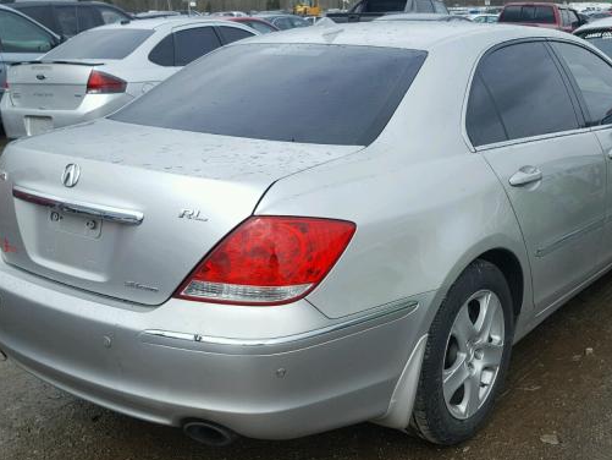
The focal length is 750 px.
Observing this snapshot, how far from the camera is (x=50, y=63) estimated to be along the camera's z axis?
774cm

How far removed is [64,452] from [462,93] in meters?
2.08

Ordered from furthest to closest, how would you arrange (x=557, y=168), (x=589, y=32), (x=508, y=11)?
(x=508, y=11) → (x=589, y=32) → (x=557, y=168)

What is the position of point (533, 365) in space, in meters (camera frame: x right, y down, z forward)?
(1.10, 0.65, 3.60)

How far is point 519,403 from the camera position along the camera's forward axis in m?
3.22

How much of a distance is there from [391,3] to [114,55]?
11685mm

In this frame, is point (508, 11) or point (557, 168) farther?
point (508, 11)

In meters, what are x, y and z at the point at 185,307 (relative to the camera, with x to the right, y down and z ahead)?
(-0.35, 0.23, 2.20)

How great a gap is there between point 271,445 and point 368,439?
1.25ft

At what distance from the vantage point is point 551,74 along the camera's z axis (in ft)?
11.9

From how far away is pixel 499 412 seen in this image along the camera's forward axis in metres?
3.14

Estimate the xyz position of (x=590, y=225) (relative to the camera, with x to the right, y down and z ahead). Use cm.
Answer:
(135, -2, 354)

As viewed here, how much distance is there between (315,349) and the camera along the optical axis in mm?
2178

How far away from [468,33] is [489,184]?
82 cm

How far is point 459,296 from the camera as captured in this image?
2641mm

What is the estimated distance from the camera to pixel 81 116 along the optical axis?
744cm

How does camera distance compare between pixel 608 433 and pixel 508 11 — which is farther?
pixel 508 11

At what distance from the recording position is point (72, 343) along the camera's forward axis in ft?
7.90

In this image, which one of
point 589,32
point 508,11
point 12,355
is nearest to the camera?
point 12,355

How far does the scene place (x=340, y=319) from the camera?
7.28 feet

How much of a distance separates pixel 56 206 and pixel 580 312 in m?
3.01

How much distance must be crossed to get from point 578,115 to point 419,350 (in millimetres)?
1760

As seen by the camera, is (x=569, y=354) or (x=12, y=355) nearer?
(x=12, y=355)
